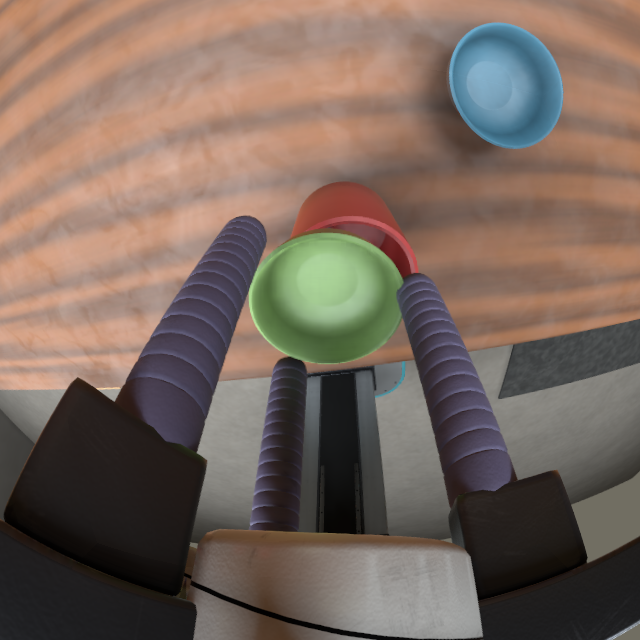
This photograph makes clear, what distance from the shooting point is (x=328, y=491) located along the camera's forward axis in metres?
0.82

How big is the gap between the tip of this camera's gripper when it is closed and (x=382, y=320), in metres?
0.03

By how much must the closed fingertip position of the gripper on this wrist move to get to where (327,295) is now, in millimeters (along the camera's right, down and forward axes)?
(4, -1, 14)

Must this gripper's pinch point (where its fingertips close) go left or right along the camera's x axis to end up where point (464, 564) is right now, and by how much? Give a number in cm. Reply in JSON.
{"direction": "right", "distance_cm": 2.4}

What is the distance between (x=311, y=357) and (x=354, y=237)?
0.06 meters

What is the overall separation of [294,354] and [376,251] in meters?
0.06

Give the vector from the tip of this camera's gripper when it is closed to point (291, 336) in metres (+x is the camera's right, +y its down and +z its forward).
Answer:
(-0.012, 0.018, 0.012)

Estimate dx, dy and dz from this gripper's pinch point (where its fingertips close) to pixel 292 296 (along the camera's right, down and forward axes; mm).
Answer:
(-12, -1, 13)

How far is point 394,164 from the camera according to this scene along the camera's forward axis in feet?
0.70

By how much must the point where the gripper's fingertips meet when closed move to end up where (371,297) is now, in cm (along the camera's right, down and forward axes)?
(2.5, 0.0, 1.0)

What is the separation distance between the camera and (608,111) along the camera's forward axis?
6.30 inches

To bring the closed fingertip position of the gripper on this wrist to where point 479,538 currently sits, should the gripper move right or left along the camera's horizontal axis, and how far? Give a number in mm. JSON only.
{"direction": "right", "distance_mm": 31}

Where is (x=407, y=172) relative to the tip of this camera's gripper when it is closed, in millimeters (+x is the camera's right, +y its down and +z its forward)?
(64, -97, 77)

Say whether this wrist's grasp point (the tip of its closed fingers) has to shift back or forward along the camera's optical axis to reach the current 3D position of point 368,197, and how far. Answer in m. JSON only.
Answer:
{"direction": "forward", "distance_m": 0.052}

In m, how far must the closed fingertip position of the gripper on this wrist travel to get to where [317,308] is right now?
0.02

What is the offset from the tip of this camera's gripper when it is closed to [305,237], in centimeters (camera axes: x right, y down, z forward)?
(-0.4, -1.9, -2.6)

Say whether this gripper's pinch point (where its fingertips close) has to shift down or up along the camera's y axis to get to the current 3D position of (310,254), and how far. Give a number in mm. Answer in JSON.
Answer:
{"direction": "up", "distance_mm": 18}

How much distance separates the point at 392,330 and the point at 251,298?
2.38 inches

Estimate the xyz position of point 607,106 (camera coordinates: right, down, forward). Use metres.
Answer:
(0.240, -0.178, 0.157)

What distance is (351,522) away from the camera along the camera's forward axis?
73.8 cm
